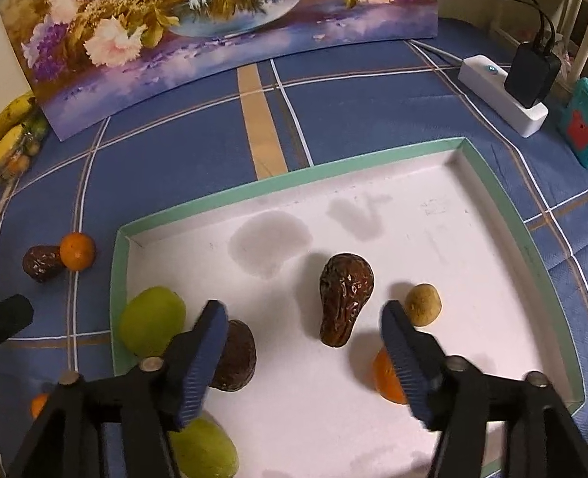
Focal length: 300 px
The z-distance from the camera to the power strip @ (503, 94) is 0.23 m.
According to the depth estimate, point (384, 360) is 0.14 m from the camera.
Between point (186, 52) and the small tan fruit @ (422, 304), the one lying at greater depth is point (186, 52).
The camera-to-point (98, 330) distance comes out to 0.20 m.
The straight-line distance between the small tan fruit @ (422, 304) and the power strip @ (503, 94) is 0.25 m.
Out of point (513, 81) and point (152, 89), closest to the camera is point (513, 81).
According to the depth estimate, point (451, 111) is 0.25 m from the camera.
